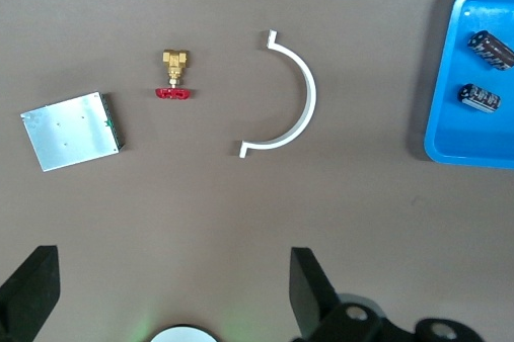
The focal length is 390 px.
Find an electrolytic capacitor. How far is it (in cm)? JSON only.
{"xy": [478, 98], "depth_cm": 56.0}
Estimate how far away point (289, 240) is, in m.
0.669
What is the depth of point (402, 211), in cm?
64.6
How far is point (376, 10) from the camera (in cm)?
57.3
